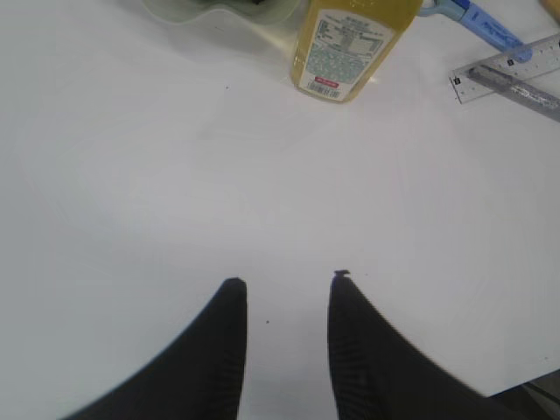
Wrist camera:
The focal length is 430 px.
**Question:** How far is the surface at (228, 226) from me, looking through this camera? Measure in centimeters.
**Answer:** Approximately 33.2 centimeters

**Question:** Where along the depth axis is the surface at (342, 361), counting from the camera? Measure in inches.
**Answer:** Approximately 3.9 inches

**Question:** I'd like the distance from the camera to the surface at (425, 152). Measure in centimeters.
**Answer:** Approximately 35.4 centimeters

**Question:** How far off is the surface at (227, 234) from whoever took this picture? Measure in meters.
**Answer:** Approximately 0.331 meters

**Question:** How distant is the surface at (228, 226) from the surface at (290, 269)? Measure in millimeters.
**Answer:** Approximately 58 millimeters

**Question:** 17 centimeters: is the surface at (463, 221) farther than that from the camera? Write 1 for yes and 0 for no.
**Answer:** 1

